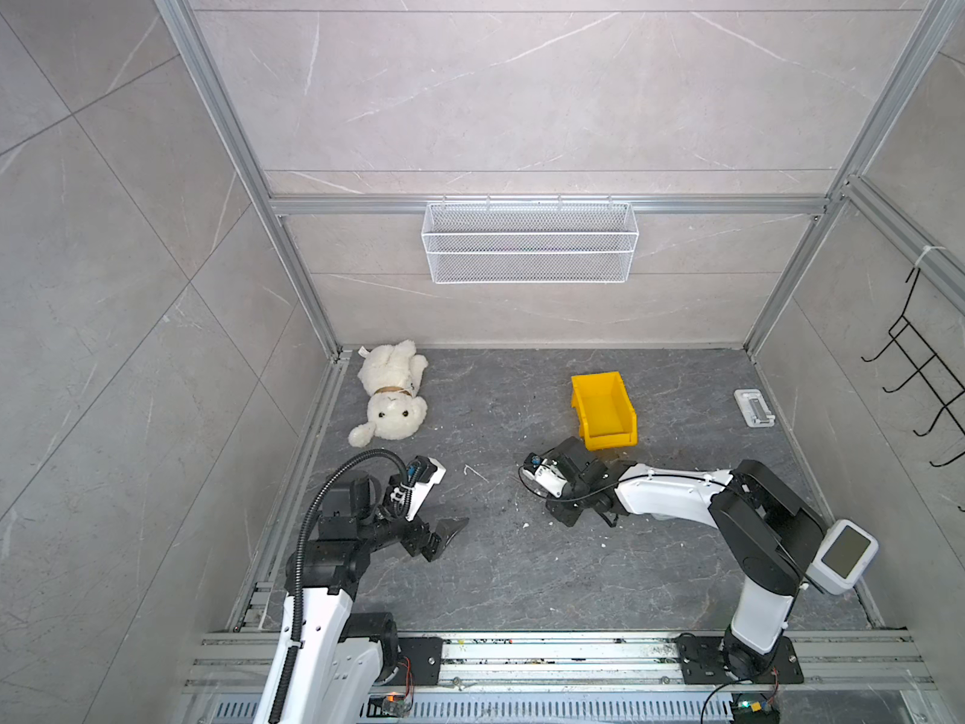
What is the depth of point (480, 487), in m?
0.96
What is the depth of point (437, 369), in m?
1.19
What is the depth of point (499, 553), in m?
0.87
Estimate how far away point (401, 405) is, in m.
1.00
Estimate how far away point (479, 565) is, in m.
0.86
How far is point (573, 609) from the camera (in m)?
0.81
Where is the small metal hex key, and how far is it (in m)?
(476, 472), 0.988 m
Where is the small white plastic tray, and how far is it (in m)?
(751, 402), 1.097 m
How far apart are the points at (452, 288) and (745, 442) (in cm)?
80.7
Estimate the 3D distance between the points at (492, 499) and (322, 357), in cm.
66.9
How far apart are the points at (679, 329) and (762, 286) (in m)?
0.23
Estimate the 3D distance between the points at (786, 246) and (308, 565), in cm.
115.4
